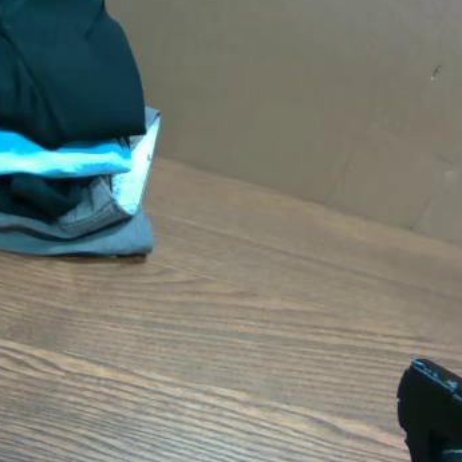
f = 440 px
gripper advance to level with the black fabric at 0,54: 259 mm
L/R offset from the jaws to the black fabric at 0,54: 140 mm left
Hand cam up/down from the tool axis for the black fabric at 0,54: up
